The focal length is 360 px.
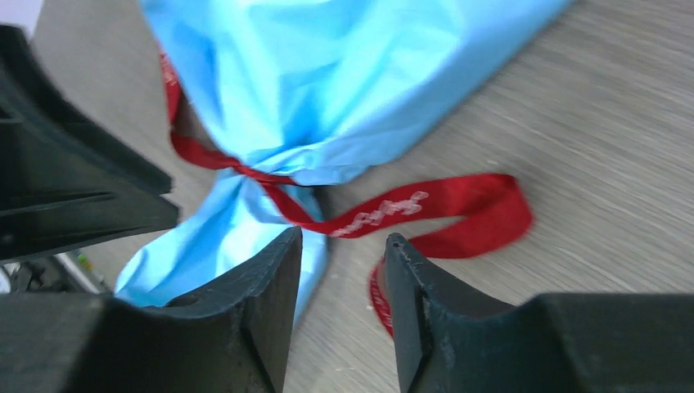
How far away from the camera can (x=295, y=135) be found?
0.704ft

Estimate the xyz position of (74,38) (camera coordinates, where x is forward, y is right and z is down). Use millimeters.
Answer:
(386, -303, -175)

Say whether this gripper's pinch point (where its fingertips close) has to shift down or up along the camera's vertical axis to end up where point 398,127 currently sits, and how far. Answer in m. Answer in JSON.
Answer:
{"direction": "up", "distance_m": 0.055}

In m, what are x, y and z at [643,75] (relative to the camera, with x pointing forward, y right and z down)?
(0.191, 0.161, -0.067)

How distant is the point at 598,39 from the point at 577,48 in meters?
0.01

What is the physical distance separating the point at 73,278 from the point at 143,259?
245 mm

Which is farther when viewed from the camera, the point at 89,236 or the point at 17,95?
the point at 89,236

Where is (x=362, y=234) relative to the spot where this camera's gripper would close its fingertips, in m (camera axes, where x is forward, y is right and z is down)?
(0.086, 0.012, 0.008)

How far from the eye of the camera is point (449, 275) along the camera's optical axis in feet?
0.30

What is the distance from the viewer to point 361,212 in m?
0.23

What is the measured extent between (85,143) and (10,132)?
0.04 meters

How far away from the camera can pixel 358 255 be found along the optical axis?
259 millimetres

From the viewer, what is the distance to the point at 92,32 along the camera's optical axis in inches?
14.69

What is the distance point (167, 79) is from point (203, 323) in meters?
0.34

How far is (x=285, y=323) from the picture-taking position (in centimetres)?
10.8

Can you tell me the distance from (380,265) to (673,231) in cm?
16.8

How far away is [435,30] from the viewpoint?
0.16 metres

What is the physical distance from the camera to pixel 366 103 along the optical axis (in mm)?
177

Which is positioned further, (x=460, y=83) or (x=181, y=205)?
(x=181, y=205)

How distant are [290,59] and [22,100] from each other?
0.12 meters

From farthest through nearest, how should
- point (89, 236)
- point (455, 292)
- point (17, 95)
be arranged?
1. point (89, 236)
2. point (17, 95)
3. point (455, 292)

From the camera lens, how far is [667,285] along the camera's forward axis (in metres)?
0.19

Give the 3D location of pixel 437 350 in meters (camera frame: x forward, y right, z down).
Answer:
(0.062, 0.015, 0.027)

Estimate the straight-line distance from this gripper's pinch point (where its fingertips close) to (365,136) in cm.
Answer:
6.4

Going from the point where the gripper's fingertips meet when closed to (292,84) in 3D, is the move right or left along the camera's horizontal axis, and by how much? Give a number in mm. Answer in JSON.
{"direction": "left", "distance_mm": 28}

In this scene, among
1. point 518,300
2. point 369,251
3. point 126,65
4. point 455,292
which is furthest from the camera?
point 126,65

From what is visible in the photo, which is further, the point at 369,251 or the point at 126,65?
the point at 126,65
